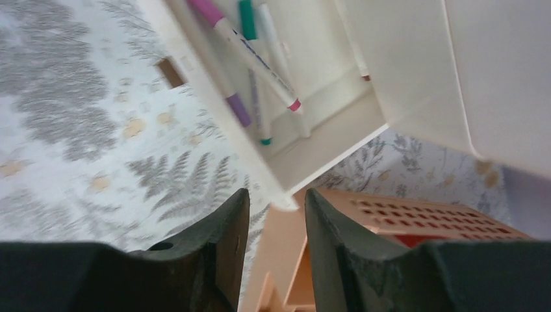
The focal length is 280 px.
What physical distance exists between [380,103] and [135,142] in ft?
0.69

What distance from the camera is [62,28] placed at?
8.07 inches

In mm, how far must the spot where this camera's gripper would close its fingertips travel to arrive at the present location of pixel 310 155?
105

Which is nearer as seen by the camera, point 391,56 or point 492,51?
point 492,51

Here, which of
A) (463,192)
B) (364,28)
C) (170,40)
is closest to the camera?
(170,40)

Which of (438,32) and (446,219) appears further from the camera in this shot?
(446,219)

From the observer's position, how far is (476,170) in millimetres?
406

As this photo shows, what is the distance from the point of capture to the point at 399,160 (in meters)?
0.35

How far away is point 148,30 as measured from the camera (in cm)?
22.3

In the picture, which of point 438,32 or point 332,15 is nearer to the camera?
point 438,32

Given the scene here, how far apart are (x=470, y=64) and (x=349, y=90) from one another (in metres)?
0.15

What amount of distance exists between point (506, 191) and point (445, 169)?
15.4cm

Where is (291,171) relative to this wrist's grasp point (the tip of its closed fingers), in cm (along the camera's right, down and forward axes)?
(1.2, -0.8, 9.3)

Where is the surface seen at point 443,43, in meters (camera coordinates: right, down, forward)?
(0.084, -0.059, 0.141)

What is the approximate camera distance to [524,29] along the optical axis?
10.7 centimetres

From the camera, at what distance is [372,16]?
6.92 inches

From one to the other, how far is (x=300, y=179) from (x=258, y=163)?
0.129ft

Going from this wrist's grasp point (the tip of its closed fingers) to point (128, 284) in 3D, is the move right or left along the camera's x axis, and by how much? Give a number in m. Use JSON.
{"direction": "left", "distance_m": 0.019}

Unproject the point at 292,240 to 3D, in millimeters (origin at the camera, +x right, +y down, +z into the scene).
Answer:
(13, 70, 243)

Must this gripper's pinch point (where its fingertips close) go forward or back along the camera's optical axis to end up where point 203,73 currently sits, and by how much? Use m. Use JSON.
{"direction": "forward", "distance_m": 0.025}

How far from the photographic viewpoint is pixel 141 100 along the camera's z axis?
236 millimetres

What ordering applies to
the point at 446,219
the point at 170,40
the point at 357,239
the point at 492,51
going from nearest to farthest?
the point at 357,239, the point at 492,51, the point at 170,40, the point at 446,219

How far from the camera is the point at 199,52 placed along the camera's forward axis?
241mm

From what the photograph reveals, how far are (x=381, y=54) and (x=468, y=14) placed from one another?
68 mm

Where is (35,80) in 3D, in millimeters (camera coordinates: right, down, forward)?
(-183, -59, 209)

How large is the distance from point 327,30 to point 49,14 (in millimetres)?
219

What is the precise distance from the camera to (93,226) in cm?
25.4
